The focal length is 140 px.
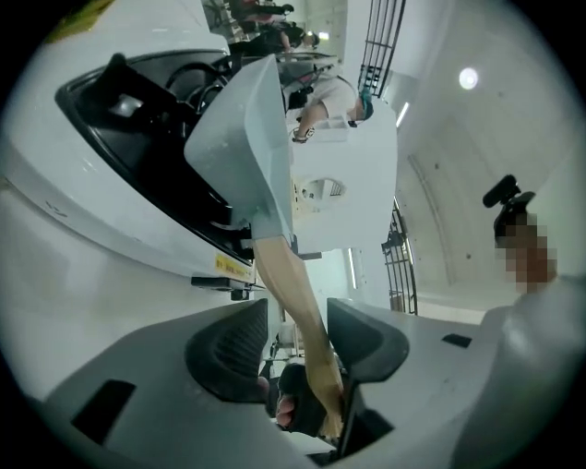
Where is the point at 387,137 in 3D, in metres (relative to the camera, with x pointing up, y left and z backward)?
(1.997, -1.917, -2.163)

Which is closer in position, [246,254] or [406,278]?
[246,254]

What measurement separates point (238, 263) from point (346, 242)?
71.07 inches

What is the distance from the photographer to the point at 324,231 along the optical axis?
1.823 metres

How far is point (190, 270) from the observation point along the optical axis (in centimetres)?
10.7

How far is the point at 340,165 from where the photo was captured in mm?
2043

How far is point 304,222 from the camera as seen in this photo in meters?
1.861

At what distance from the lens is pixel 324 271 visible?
4.225 m

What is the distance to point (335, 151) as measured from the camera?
2.120 m

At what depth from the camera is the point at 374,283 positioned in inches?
121.41

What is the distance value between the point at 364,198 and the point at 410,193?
18.936 feet

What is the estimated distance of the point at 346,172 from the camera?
6.583 feet

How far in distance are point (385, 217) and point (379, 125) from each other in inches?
88.39

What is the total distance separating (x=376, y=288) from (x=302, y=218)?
2768 mm

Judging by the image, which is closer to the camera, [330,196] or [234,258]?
[234,258]

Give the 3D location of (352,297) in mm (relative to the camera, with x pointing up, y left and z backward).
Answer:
(-2005, -1856, -3979)

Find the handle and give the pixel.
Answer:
(293, 295)

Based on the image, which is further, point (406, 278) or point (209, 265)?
point (406, 278)
